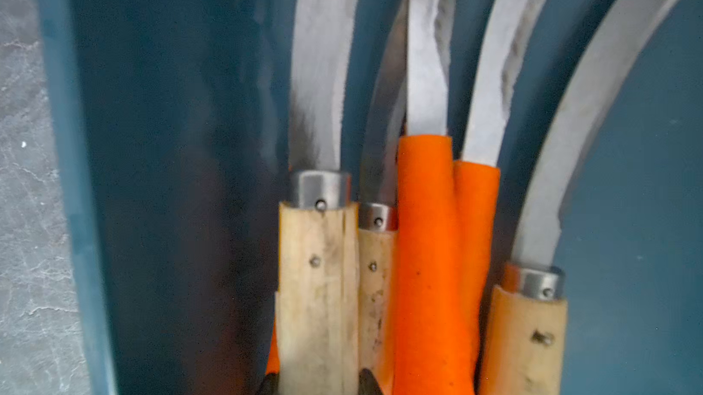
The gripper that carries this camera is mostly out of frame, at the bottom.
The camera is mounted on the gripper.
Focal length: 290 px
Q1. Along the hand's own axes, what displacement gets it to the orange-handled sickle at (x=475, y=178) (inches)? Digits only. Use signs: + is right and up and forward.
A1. [2.0, 2.3, 1.0]

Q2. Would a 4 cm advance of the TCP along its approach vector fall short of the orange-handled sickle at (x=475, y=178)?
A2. no

